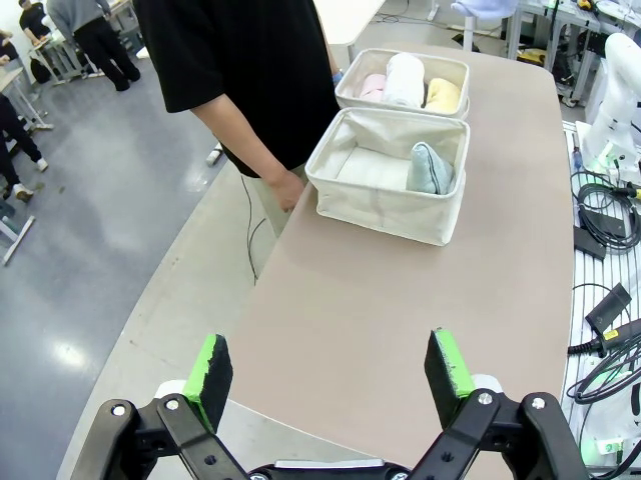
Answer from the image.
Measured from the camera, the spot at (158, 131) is 2.5 meters away.
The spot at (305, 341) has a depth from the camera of 0.6 meters.
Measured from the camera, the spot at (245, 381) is 0.6 meters away.
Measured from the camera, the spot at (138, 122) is 2.7 meters away.
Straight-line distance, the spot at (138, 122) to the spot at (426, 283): 2.9 meters.
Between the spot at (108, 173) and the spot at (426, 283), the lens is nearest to the spot at (426, 283).
